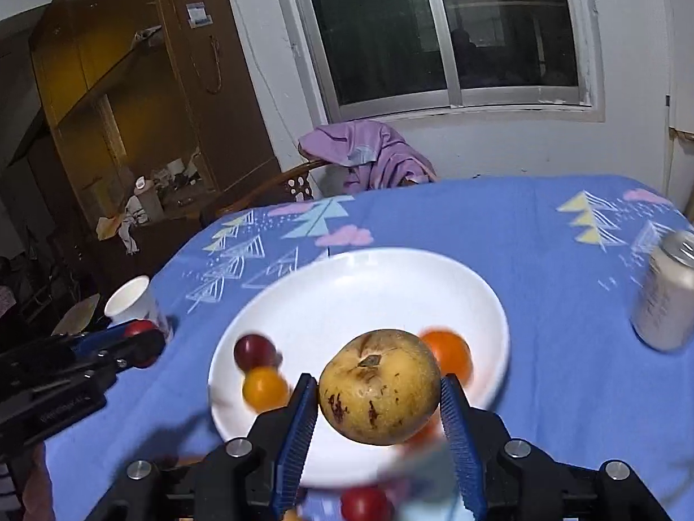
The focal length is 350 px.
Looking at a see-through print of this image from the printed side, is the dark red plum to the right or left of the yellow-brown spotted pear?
Left.

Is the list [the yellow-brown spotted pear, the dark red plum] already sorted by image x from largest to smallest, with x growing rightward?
Yes.

